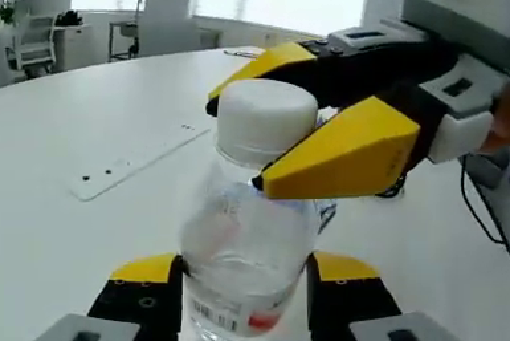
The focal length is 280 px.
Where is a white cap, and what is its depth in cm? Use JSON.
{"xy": [265, 116], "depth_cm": 7.8}
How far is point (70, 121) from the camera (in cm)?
45.6
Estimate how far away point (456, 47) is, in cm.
11.1
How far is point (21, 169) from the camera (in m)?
0.30
